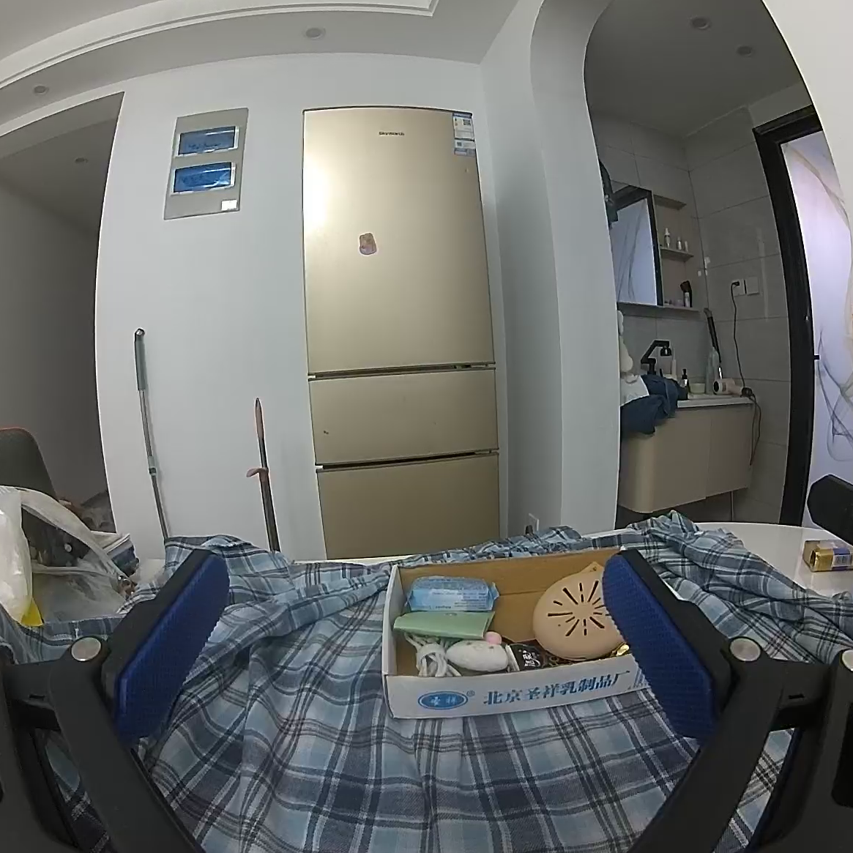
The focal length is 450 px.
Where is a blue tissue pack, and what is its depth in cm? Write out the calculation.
Position in the image: (431, 593)
Edge pixels: (408, 593), (498, 594)
Span in the image = sqrt((498 - 408)^2 + (594 - 593)^2) = 90 px
Real span: about 8.2 cm
Distance = focal length * real span / span in the image = 450 * 8.2 / 90 = 41.0 cm
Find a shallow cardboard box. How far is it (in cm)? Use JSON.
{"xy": [520, 580], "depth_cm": 42.8}
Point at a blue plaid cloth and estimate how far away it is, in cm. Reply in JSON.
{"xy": [280, 758], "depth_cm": 21.0}
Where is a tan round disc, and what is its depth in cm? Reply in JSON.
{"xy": [573, 626], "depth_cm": 29.4}
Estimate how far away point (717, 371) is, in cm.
187.3
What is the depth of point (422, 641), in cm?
32.4
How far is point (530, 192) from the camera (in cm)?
144.6
